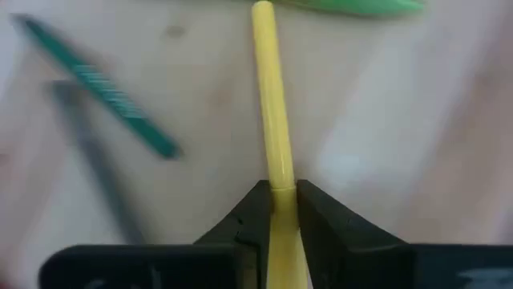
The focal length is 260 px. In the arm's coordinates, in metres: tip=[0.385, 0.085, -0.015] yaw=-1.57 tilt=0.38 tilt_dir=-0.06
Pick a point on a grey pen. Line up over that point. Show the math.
Grey pen: pixel (65, 88)
Going straight down, the gripper lands at: (282, 191)
Gap right in the image ~ -0.087 m
Gap up in the image ~ 0.041 m
Image right, in the arm's axes = (cos(yaw), sin(yaw)) = (cos(-1.57), sin(-1.57)) = (0.001, -1.000)
Image up, in the arm's axes = (-sin(yaw), cos(yaw)) = (1.000, 0.001)
Move = gap right * image right + gap up * image up = -0.087 * (0.001, -1.000) + 0.041 * (1.000, 0.001) = (0.041, 0.087) m
New position = tip + move = (0.385, 0.085) + (0.041, 0.087) = (0.426, 0.172) m
Distance to move = sqrt(0.041**2 + 0.087**2) = 0.096 m
Lined up before the move (within 0.02 m)? 0.096 >= 0.02, so no
